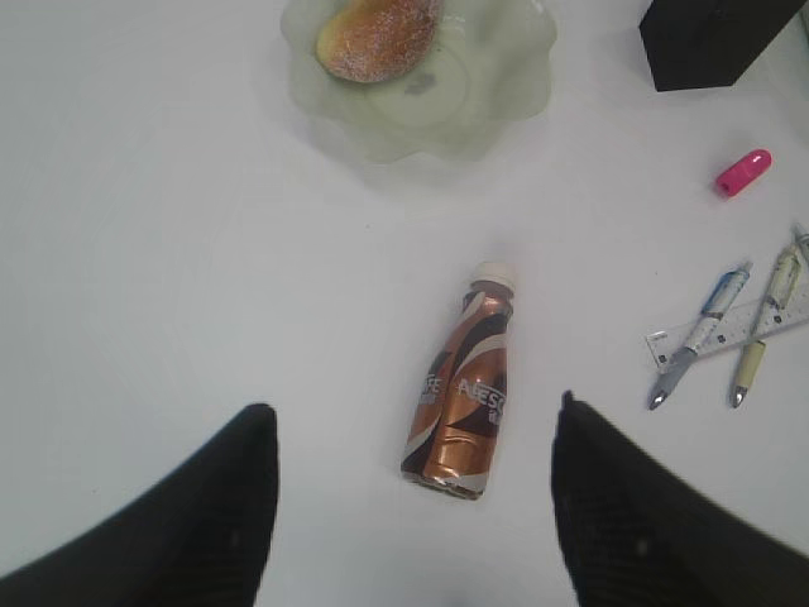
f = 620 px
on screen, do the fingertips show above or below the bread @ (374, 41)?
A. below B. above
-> A. below
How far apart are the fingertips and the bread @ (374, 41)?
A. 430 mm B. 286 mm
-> A. 430 mm
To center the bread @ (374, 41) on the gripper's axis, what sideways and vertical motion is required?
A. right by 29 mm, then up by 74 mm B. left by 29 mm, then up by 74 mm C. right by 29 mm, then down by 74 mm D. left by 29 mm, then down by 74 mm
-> B. left by 29 mm, then up by 74 mm
